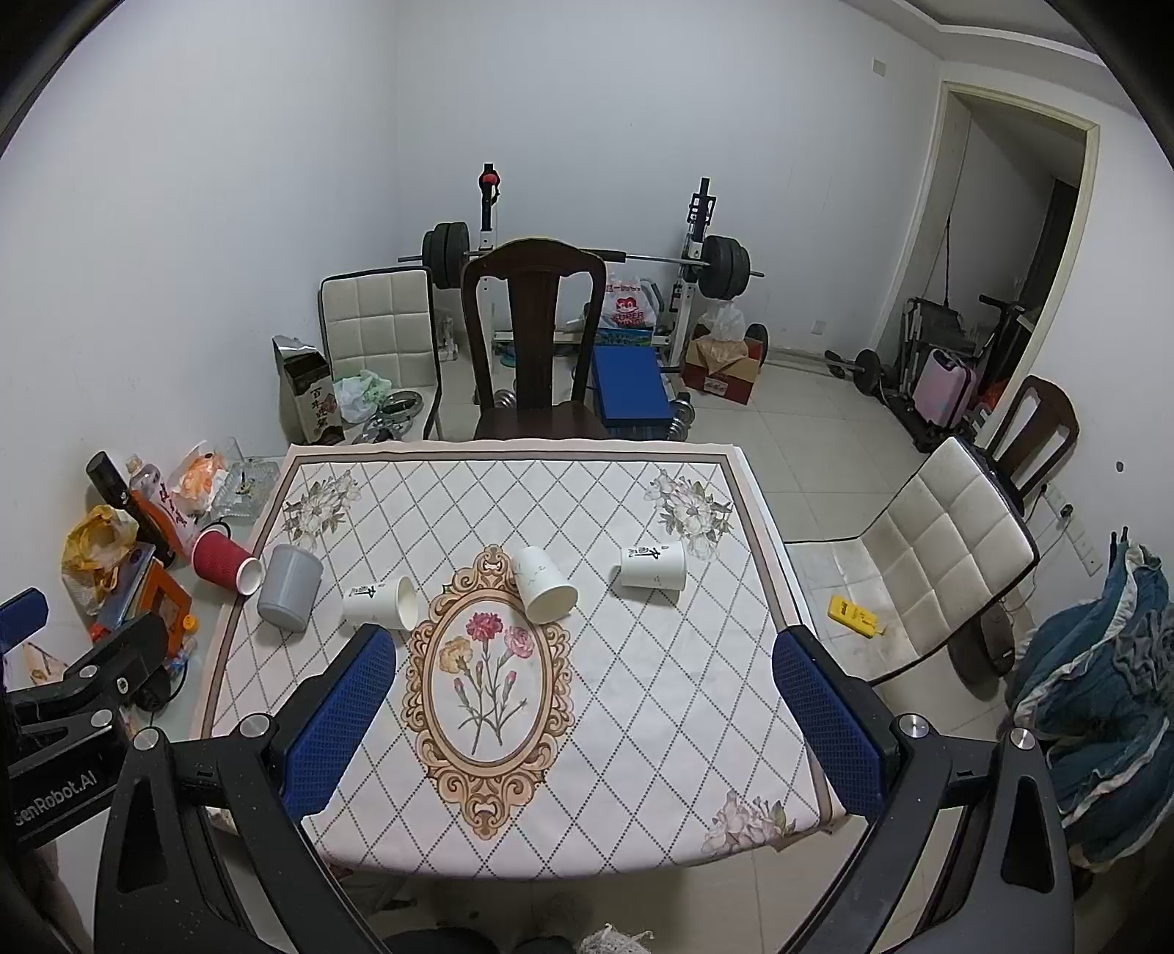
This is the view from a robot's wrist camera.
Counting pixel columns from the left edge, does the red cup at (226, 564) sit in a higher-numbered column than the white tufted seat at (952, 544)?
no
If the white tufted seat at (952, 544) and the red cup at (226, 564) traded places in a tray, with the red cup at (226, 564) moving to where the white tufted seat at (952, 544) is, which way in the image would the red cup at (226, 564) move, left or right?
right
